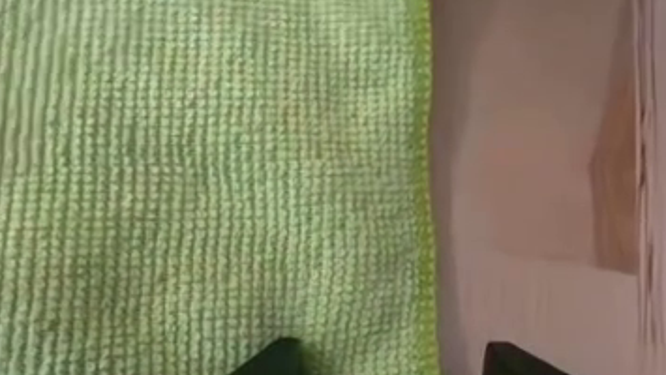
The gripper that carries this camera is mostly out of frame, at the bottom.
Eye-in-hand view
[request] What's the sideways correction so the jaws line up with the lime green microfiber towel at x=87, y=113 in millimetres?
[reply] Left by 54 mm
[request] Along the gripper frame's vertical axis, how far is the lime green microfiber towel from where the gripper points in millimetres?
[reply] Up by 45 mm
[request] Measured only along the gripper's pointing direction, how far away from the fingertips is the lime green microfiber towel in millimetres?
[reply] Approximately 8 mm
